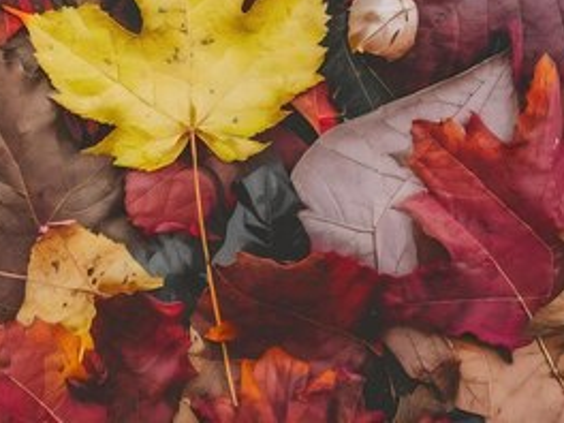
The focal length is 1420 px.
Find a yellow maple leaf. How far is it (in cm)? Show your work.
Position in the image: (184, 45)
Edge pixels: (56, 88), (323, 1)
Size in the image = √((323 - 56)² + (88 - 1)²) = 281 px
Physical size ≈ 9.6 cm
Depth = focal length · physical size / size in the image = 1420 · 9.6 / 281 = 48.5 cm
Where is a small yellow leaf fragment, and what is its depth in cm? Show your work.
Position in the image: (77, 278)
Edge pixels: (26, 293), (135, 261)
Size in the image = √((135 - 26)² + (293 - 261)²) = 114 px
Physical size ≈ 3.8 cm
Depth = focal length · physical size / size in the image = 1420 · 3.8 / 114 = 47.3 cm
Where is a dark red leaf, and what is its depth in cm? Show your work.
Position in the image: (492, 221)
Edge pixels: (453, 334), (545, 58)
Size in the image = √((545 - 453)² + (334 - 58)²) = 291 px
Physical size ≈ 9.6 cm
Depth = focal length · physical size / size in the image = 1420 · 9.6 / 291 = 46.8 cm
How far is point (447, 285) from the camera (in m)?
0.47
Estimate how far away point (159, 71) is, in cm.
49.0
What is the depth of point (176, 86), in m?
0.49
